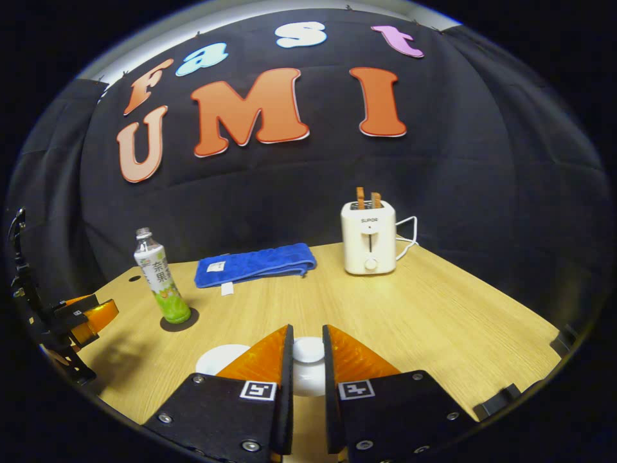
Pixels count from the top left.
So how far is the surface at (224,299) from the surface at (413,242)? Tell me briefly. About 65.6cm, straight-line.
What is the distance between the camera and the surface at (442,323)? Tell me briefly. Roughly 26.3cm from the viewpoint.
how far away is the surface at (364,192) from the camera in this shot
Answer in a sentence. It's about 70.5cm away.
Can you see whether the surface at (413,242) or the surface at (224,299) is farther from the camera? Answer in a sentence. The surface at (413,242), it's more distant.
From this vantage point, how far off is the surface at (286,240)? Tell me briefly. Maybe 74.0cm.
